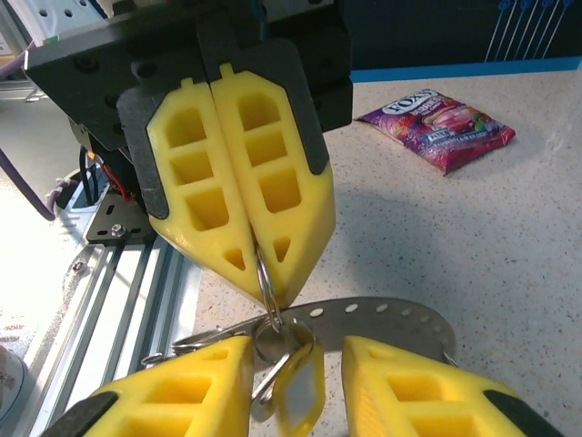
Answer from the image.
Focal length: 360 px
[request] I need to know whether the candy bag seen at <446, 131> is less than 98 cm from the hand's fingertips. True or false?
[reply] true
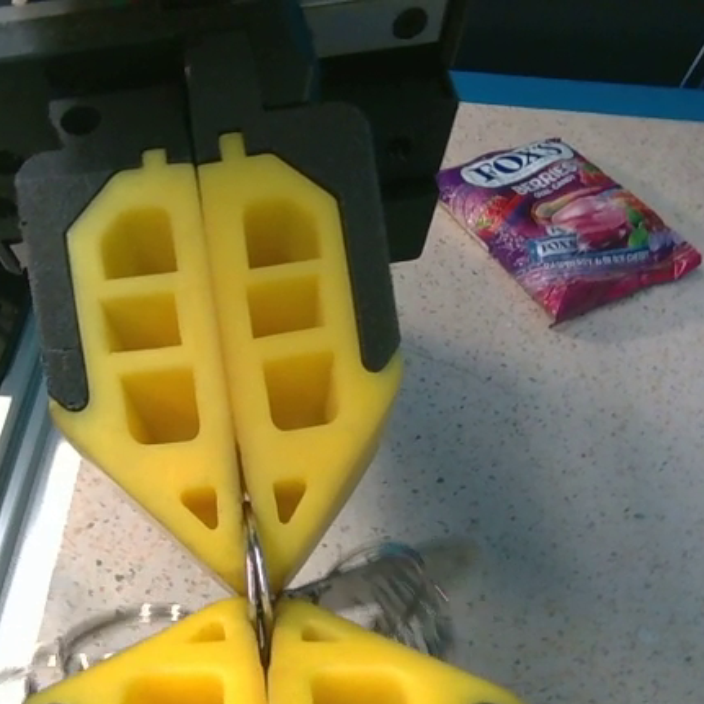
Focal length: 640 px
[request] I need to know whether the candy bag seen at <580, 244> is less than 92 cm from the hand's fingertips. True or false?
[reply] true
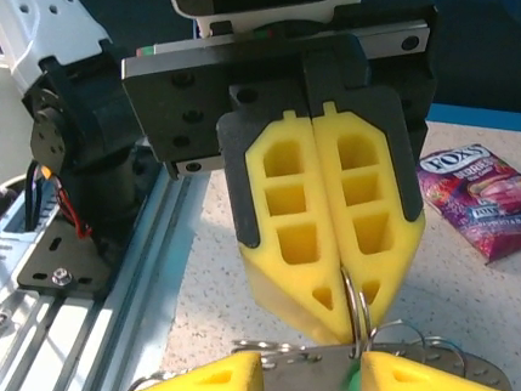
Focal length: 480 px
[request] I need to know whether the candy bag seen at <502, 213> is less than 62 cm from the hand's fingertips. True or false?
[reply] true
